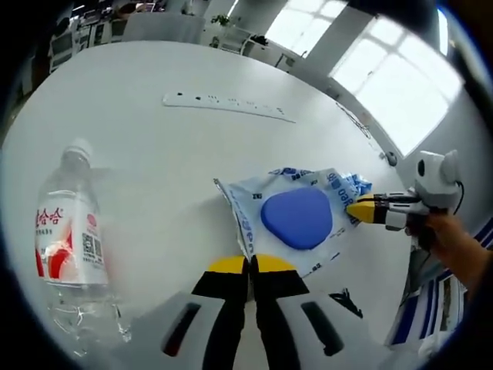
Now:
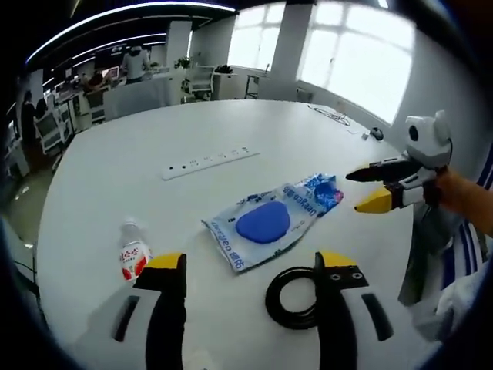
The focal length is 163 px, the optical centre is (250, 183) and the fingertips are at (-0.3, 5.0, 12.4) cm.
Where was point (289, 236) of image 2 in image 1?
[326, 246]
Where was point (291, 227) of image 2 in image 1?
[331, 234]
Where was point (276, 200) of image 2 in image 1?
[317, 186]
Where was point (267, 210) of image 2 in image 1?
[306, 199]
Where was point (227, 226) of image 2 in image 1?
[251, 205]
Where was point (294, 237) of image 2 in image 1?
[334, 251]
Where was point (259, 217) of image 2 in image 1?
[294, 206]
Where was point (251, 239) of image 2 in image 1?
[280, 237]
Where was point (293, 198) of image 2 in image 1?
[337, 192]
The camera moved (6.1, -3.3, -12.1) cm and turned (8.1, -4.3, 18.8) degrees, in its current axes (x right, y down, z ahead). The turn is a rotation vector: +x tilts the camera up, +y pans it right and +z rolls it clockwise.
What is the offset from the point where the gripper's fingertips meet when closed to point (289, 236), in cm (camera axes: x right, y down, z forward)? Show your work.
Same point in image 1: (326, 246)
Lens distortion: too large to triangulate
Depth ≈ 27.6 cm
Right of the camera ≈ 6.9 cm
Down from the camera ≈ 9.4 cm
From the fingertips = (right, down, depth) − fingertips = (6.9, 9.4, 27.6) − (-0.3, 5.0, 12.4) = (7.2, 4.4, 15.2) cm
Would closing now pinch that exact spot? no
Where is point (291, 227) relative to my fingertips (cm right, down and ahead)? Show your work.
Same point in image 1: (331, 234)
Lens distortion: too large to triangulate
Depth ≈ 29.2 cm
Right of the camera ≈ 7.7 cm
Down from the camera ≈ 8.3 cm
From the fingertips = (right, down, depth) − fingertips = (7.7, 8.3, 29.2) − (-0.3, 5.0, 12.4) = (8.0, 3.3, 16.8) cm
Would closing now pinch that exact spot? no
